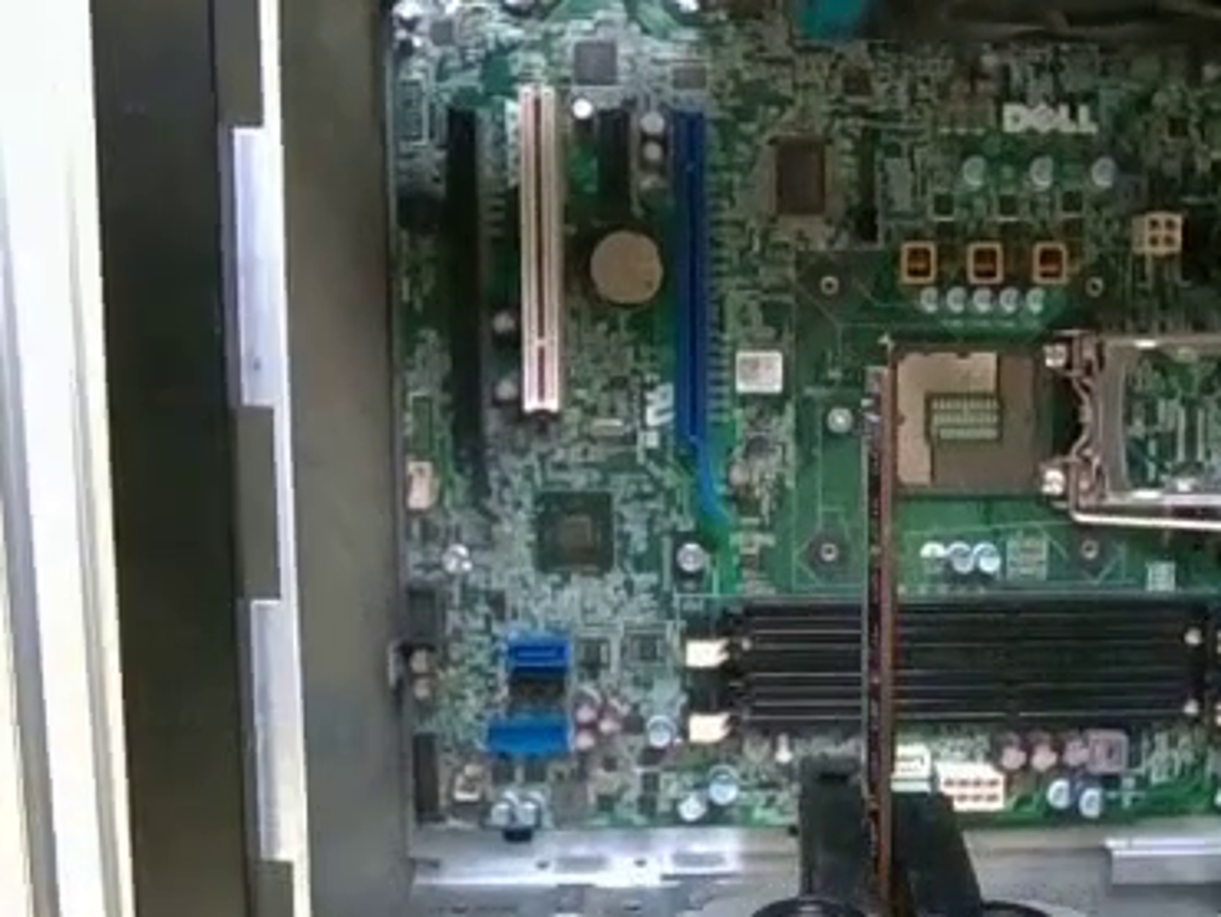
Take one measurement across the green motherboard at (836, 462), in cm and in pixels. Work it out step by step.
Real size ≈ 20.0 cm
Edges: (831, 44), (840, 753)
Size in pixels = √((840 - 831)² + (753 - 44)²) = 709 px
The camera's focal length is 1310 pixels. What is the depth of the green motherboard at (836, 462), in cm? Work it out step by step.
Distance = focal length · real size / size in pixels = 1310 · 20.0 / 709 = 37.0 cm
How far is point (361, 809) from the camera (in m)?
0.34
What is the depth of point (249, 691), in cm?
21.6
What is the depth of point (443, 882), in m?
0.39
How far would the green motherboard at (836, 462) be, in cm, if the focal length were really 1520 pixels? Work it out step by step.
Distance = focal length · real size / size in pixels = 1520 · 20.0 / 709 = 42.9 cm
